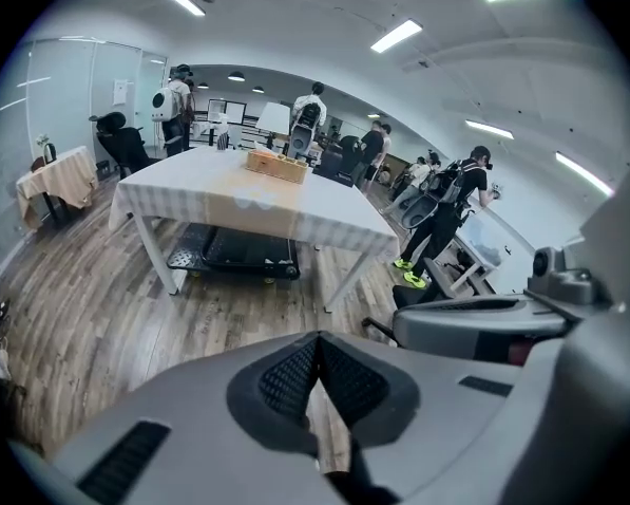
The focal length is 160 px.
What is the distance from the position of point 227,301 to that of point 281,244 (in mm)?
574

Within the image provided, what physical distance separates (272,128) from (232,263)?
0.871 m

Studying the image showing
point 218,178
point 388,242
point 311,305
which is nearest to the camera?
point 218,178

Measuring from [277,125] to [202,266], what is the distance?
98.4 centimetres

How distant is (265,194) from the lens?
567mm

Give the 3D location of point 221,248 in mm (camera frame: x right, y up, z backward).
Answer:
(-658, 27, -1026)

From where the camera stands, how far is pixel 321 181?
0.938 meters

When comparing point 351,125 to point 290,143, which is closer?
point 290,143

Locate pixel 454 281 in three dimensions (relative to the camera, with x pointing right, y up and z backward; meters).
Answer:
(2.317, -0.479, -2.107)

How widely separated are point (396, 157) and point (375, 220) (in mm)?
5521

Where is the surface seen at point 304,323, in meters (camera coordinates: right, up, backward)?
(-0.073, -0.482, -1.017)

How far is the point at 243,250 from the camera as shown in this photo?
42.28 inches

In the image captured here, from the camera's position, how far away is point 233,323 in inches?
34.07

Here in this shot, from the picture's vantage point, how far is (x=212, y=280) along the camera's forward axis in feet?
3.361

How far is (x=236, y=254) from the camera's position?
1.033m

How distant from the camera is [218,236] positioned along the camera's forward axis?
43.67 inches

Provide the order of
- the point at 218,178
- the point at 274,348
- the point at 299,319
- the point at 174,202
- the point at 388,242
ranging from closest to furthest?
the point at 274,348, the point at 174,202, the point at 218,178, the point at 388,242, the point at 299,319

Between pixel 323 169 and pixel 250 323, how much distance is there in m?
1.149

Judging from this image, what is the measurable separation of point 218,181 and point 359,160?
1380 millimetres

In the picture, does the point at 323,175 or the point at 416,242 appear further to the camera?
the point at 416,242

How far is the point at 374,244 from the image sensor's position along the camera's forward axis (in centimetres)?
69.1

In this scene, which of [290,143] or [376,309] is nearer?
[376,309]

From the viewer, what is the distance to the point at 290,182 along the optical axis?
75.5 centimetres
